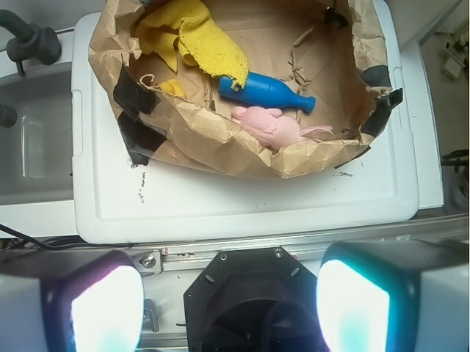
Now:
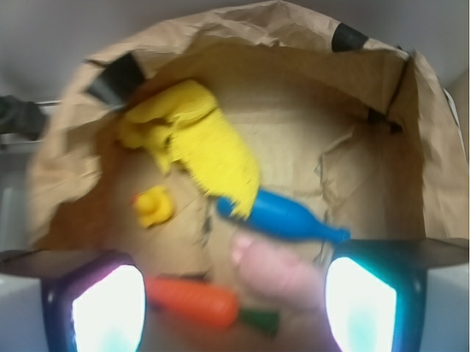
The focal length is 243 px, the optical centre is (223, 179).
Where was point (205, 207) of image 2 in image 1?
[209, 92]
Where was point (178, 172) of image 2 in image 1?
[186, 69]
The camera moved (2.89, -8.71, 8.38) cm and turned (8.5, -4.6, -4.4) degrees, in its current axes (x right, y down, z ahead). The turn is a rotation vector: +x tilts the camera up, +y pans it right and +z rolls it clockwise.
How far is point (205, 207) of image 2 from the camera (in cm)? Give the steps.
Same point in image 1: (209, 92)
Lens distortion: small
With the camera's turn undone = (209, 92) rotated by (-8.5, 4.6, 4.4) degrees = (234, 131)
Shift in y = 131 - 207 = -76 px
Pixels from centre = 131 - 179 = -48 px
Depth = (focal length * move down - pixels from centre * move ahead) / shift = (243 * (-8.71) - (-48) * 8.38) / (-76) = (-2116.53 - (-402.24)) / (-76) = -1714.29 / (-76) = 22.6 cm
